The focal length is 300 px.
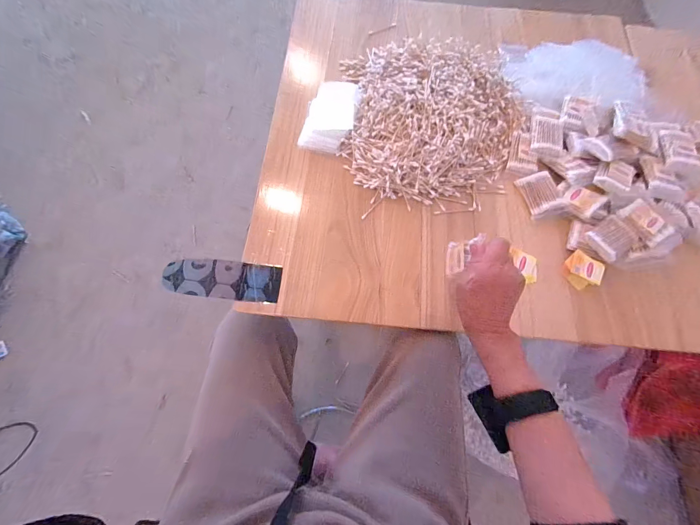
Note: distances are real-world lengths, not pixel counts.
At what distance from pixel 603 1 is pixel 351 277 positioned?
216.0cm

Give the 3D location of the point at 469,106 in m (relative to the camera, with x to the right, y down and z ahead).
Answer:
(0.216, -0.284, 0.544)

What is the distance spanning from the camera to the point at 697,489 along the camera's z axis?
779mm

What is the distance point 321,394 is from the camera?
910 millimetres

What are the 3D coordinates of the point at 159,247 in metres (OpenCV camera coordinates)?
(-0.652, -0.050, 1.024)

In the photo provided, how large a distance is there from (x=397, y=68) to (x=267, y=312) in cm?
51.7

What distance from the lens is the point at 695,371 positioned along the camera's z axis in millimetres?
781

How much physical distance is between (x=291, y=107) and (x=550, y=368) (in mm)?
746

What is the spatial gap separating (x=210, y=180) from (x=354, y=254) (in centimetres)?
83.8

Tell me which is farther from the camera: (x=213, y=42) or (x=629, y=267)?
(x=213, y=42)

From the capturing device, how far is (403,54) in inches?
23.90

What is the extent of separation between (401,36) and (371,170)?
0.38 m

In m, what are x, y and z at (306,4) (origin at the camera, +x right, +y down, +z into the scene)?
(-0.099, -0.585, 0.679)

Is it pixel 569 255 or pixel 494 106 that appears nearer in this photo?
pixel 569 255

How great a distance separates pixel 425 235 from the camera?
20.35 inches

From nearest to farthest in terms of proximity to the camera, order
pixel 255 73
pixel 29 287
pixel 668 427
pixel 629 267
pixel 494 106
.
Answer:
pixel 629 267 < pixel 494 106 < pixel 668 427 < pixel 29 287 < pixel 255 73

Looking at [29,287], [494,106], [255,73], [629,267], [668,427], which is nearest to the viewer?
[629,267]

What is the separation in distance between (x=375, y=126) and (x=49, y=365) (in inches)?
46.83

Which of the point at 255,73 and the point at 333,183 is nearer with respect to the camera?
the point at 333,183

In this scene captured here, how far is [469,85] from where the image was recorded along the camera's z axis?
1.829ft

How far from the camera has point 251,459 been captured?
39.7 cm

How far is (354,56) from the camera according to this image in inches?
25.79

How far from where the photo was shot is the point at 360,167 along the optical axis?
1.796 ft
